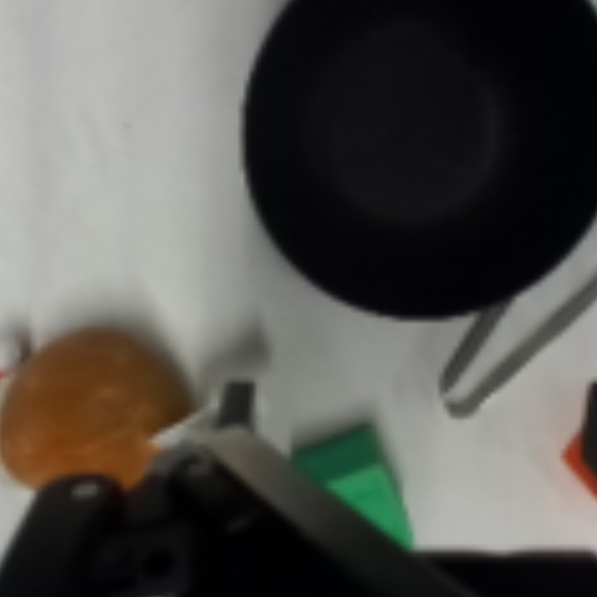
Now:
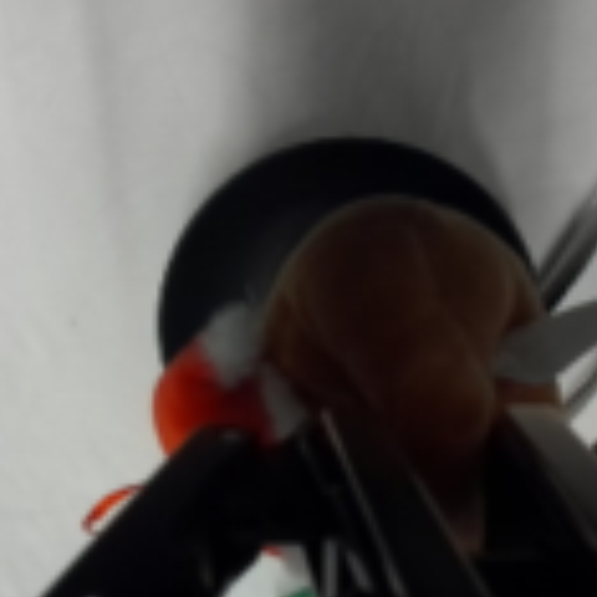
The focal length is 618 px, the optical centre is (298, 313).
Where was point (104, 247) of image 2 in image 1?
[174, 49]
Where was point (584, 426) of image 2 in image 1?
out of view
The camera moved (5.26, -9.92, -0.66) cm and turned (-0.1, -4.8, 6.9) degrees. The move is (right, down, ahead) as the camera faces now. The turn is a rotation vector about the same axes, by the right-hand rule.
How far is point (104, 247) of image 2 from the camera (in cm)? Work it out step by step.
Match in image 1: (174, 49)
Lens distortion: small
With the camera's turn undone = (174, 49) rotated by (0.1, 4.8, -6.9) degrees = (197, 65)
Parallax in y = 65 - 247 = -182 px
Pixels from centre = 65 - 313 = -248 px
Depth = (focal length * move down - pixels from centre * move ahead) / parallax = (618 * (-9.92) - (-248) * (-0.66)) / (-182) = (-6130.56 - 163.68) / (-182) = -6294.24 / (-182) = 34.6 cm
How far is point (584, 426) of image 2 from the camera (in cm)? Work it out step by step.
Match in image 1: out of view, so can't triangulate
Depth: about 36.0 cm
